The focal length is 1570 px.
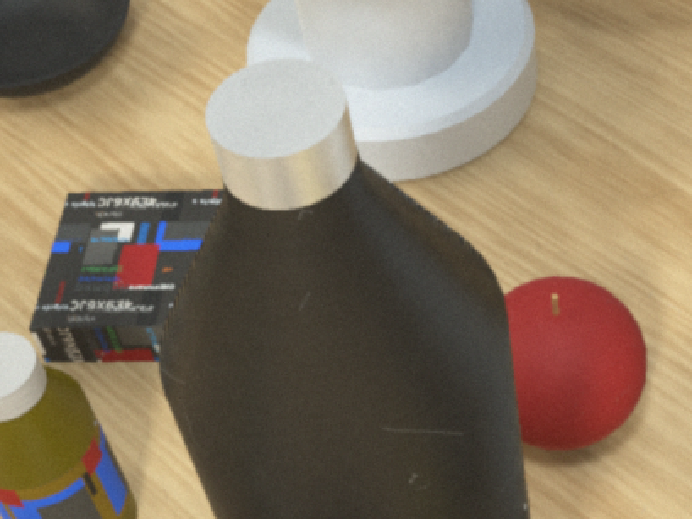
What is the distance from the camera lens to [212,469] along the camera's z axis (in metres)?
0.38

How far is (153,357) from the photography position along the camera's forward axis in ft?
2.27

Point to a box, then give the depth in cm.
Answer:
(117, 273), 69.8 cm

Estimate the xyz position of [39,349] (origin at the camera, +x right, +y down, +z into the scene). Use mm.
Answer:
(-133, 39, 697)

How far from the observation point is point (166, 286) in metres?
0.69

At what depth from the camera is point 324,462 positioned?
36.3cm

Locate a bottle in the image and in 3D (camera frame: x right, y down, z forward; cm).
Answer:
(41, 457), at (-10.9, 7.1, 57.6)

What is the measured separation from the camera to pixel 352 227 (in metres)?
0.35

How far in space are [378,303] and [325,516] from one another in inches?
2.31

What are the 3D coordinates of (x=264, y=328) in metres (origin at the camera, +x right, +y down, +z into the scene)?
(-0.018, 0.016, 0.354)

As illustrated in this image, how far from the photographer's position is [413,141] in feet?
2.37

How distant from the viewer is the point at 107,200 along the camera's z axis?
728mm

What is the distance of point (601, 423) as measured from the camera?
0.60 metres
